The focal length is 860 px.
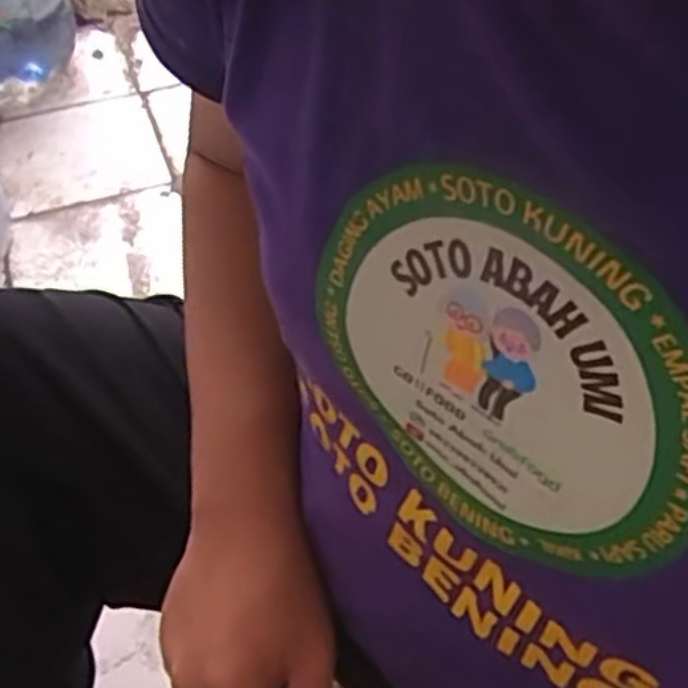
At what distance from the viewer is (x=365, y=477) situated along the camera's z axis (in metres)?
0.371

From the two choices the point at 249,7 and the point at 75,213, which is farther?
the point at 75,213

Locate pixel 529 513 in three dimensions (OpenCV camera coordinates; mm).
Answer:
(63, 57, 300)

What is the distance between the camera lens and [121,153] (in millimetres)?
1406

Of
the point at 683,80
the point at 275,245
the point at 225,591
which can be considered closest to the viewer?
the point at 683,80

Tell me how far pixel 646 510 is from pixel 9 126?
137.7 cm

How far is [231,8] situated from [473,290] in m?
0.141

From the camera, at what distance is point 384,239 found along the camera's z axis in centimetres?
28.8

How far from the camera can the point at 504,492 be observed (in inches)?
11.98

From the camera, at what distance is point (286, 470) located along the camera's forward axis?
459 mm

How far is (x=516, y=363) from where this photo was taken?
10.69 inches

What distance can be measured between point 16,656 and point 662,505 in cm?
60.2

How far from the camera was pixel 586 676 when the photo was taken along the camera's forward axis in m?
0.325

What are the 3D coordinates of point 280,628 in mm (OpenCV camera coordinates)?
(-32, 141, 428)

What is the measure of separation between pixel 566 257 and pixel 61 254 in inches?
44.20

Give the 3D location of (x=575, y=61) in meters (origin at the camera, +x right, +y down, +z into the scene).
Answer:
(0.057, -0.070, 0.215)

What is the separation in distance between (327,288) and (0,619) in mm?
530

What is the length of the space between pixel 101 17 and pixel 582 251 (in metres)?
1.667

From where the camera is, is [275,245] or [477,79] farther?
[275,245]

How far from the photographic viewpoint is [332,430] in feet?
1.256

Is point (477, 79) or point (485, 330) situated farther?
point (485, 330)

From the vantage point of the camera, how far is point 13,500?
70.2 centimetres

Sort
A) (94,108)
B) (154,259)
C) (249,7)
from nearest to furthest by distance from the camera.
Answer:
(249,7) < (154,259) < (94,108)
